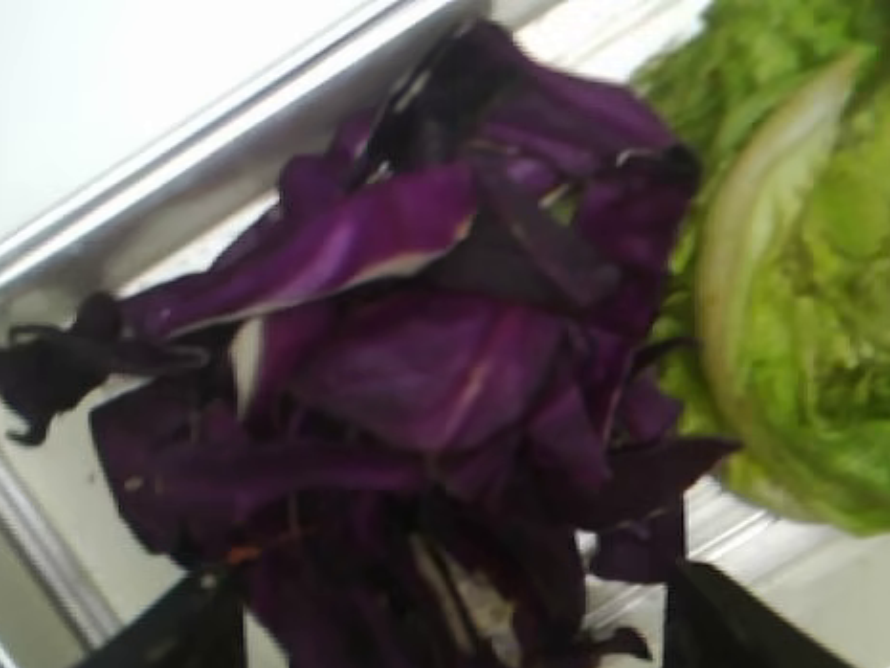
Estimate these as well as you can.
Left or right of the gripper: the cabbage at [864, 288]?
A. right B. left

A.

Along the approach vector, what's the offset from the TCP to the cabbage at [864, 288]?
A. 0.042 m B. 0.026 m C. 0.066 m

C.

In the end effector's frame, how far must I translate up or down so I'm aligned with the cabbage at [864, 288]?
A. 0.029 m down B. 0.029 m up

B.

